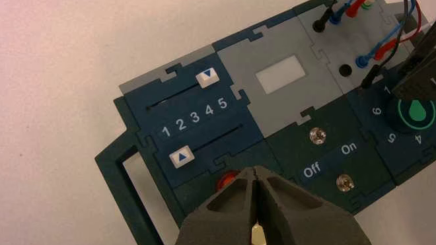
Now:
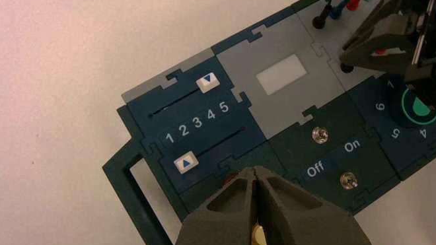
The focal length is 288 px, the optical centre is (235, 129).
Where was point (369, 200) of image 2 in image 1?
[365, 203]
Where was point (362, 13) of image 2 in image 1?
[360, 20]
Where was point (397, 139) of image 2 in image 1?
[393, 143]
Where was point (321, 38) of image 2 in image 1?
[320, 41]
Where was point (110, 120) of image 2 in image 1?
[105, 113]
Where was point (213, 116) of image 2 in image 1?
[211, 112]
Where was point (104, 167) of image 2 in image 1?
[96, 158]
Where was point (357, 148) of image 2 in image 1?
[354, 150]
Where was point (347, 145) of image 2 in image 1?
[344, 147]
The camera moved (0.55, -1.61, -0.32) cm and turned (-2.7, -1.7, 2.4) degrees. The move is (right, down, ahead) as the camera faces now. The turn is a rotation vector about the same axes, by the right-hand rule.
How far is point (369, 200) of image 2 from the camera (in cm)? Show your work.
Match in image 1: (365, 203)
Lens distortion: small
With the camera's turn undone = (365, 203) rotated by (2.7, 1.7, -2.4) degrees = (377, 184)
Disparity in y = 184 - 200 = -16 px
Pixels from centre = 184 - 129 = 55 px
Depth = (focal length · move down - pixels from centre · move ahead) / disparity = (288 · (-1.61) - 55 · (-0.32)) / (-16) = (-463.68 - (-17.6)) / (-16) = -446.08 / (-16) = 27.9 cm
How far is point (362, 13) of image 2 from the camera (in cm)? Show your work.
Match in image 1: (360, 20)
Lens distortion: small
With the camera's turn undone = (360, 20) rotated by (2.7, 1.7, -2.4) degrees = (368, -3)
Disparity in y = -3 - 13 = -16 px
Pixels from centre = -3 - 129 = -132 px
Depth = (focal length · move down - pixels from centre · move ahead) / disparity = (288 · (-1.61) - (-132) · (-0.32)) / (-16) = (-463.68 - 42.24) / (-16) = -505.92 / (-16) = 31.6 cm
